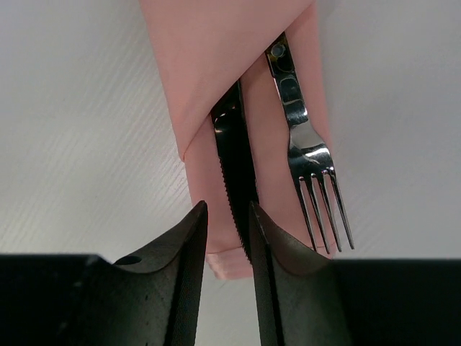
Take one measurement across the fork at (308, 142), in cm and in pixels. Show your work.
True span ~ 2.0 cm
Edge pixels: (288, 149), (322, 139)
Span in pixels = sqrt((322 - 288)**2 + (149 - 139)**2) = 35 px
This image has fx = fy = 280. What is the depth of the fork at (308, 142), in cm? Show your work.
Distance from the camera = focal length * true span / span in pixels = 280 * 2.0 / 35 = 16.0 cm
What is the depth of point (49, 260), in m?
0.033
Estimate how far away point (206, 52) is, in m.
0.136
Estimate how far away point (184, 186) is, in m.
0.180
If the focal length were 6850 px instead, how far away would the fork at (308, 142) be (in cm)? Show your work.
Distance from the camera = focal length * true span / span in pixels = 6850 * 2.0 / 35 = 391.4 cm
